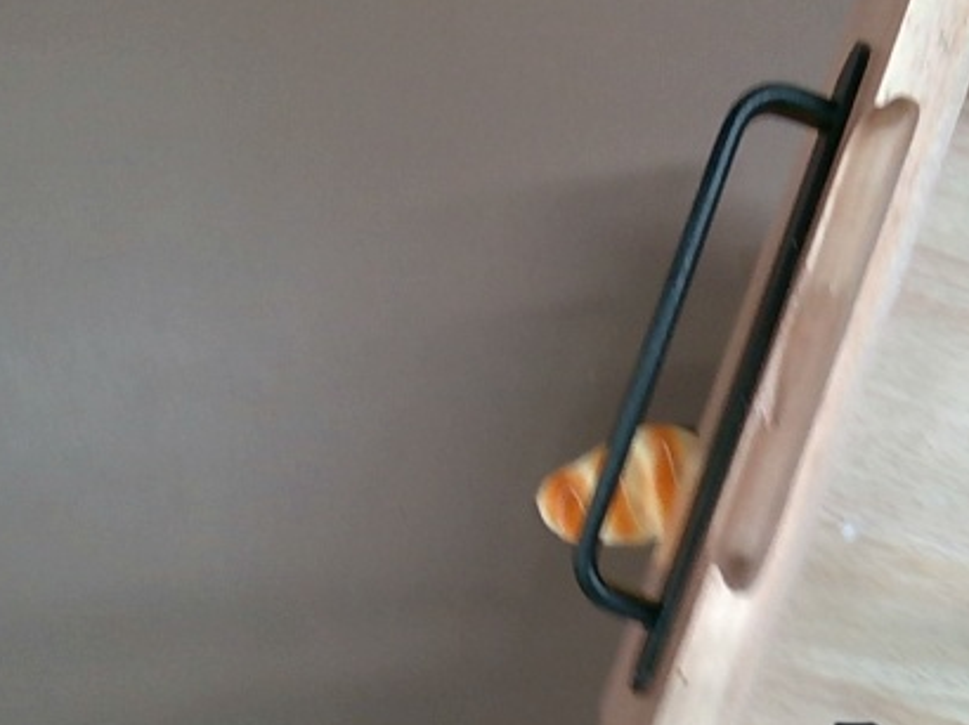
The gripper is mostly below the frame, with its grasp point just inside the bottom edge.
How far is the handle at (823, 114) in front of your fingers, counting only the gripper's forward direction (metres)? around 0.126m
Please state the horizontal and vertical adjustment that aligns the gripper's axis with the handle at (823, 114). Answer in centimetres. right by 7.1cm; up by 11.9cm
